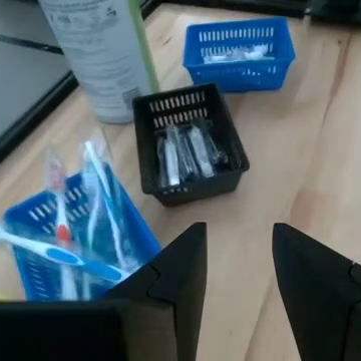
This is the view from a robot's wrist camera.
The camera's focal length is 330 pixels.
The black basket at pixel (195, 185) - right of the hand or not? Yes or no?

No

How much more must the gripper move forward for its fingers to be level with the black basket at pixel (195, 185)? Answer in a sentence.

Moving straight along its axis, the tool tip reaches the level of the black basket at pixel (195, 185) after 216 mm.

